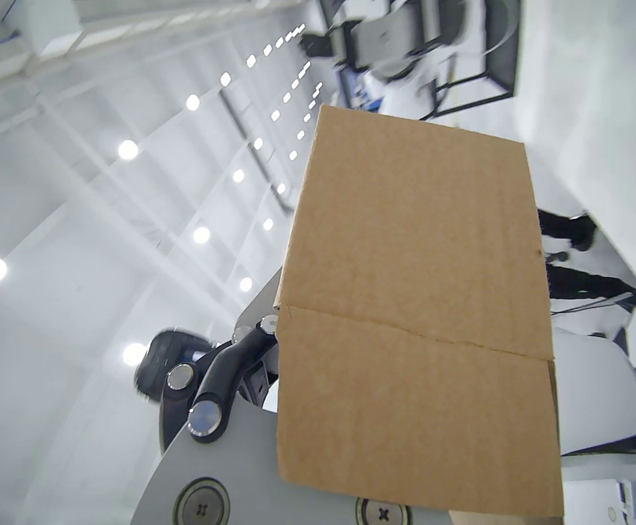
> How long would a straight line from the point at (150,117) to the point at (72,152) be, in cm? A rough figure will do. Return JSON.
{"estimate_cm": 147}
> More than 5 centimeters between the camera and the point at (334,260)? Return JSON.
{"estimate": true}
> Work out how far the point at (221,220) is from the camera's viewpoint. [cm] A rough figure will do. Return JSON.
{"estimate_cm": 548}
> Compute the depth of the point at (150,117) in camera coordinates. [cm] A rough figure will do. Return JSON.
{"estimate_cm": 398}
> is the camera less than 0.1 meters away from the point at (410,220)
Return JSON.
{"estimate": true}
